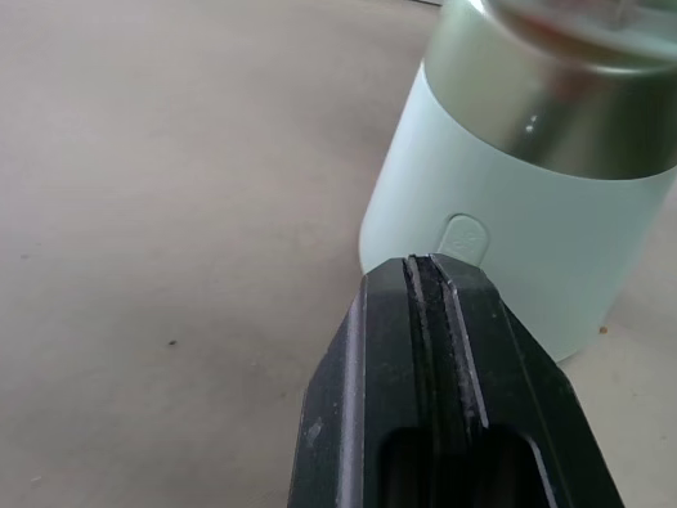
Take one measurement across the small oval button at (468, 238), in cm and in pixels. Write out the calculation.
Real size ≈ 1.0 cm
Edges: (444, 230), (487, 246)
Size in the image = √((487 - 444)² + (246 - 230)²) = 46 px
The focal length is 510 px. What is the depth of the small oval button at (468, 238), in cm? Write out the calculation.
Depth = focal length × real size / size in the image = 510 × 1.0 / 46 = 11.1 cm
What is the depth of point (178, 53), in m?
0.21
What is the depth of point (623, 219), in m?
0.11
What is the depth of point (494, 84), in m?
0.10
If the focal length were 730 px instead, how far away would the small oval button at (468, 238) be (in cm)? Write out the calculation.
Depth = focal length × real size / size in the image = 730 × 1.0 / 46 = 15.9 cm
